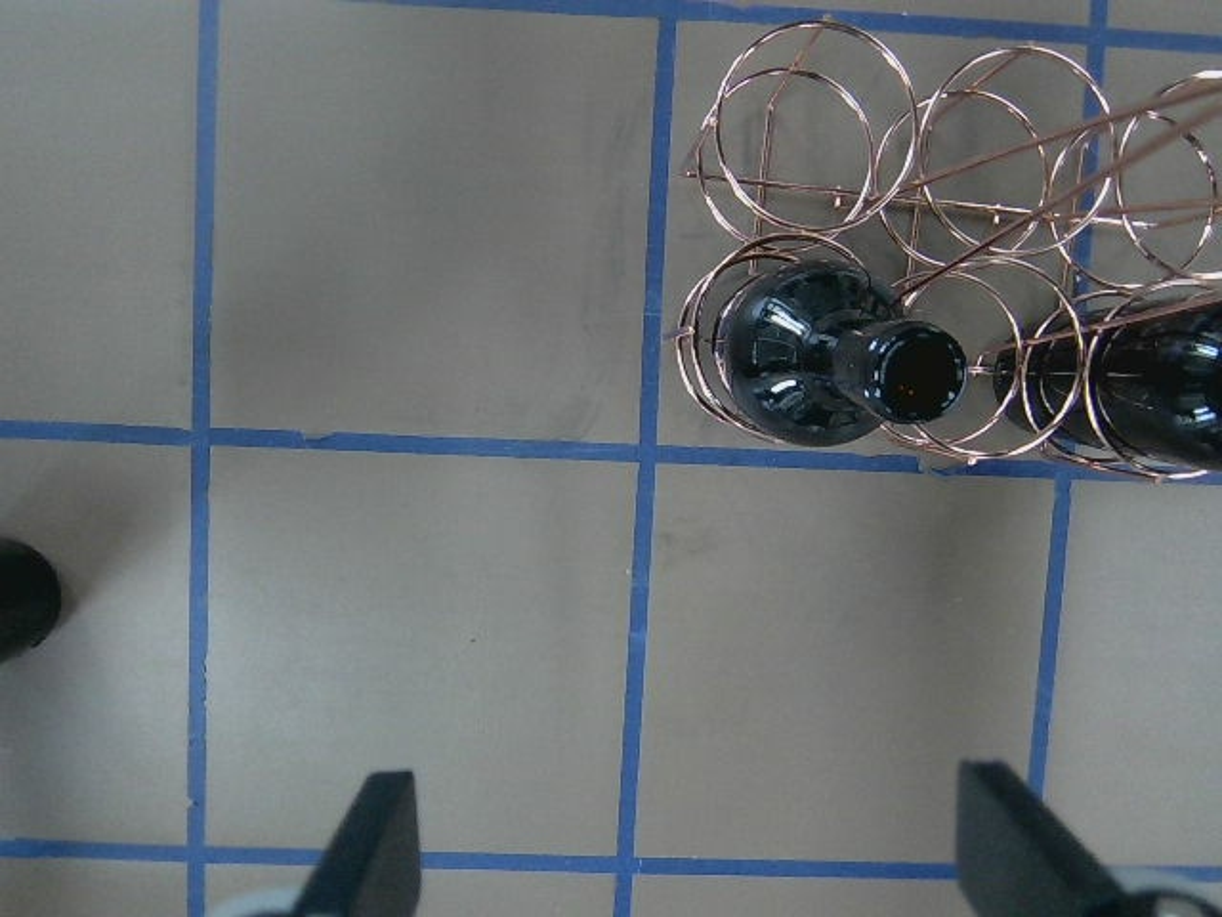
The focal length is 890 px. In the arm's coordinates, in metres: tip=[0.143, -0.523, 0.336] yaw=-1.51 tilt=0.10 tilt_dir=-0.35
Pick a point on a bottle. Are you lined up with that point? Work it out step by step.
Bottle: at (821, 358)
Going straight down, the gripper lands at: (616, 548)
Gap right in the image: about 0.066 m
Gap up in the image: about 0.087 m
Image right, in the arm's axes = (cos(yaw), sin(yaw)) = (cos(-1.51), sin(-1.51)) = (0.061, -0.998)
Image up, in the arm's axes = (-sin(yaw), cos(yaw)) = (0.998, 0.061)
Move = gap right * image right + gap up * image up = 0.066 * (0.061, -0.998) + 0.087 * (0.998, 0.061) = (0.091, -0.061) m
New position = tip + move = (0.143, -0.523) + (0.091, -0.061) = (0.234, -0.584) m
Length of the move = sqrt(0.091^2 + (-0.061)^2) = 0.110 m
Lined up (within 0.02 m)? 0.110 >= 0.02, so no
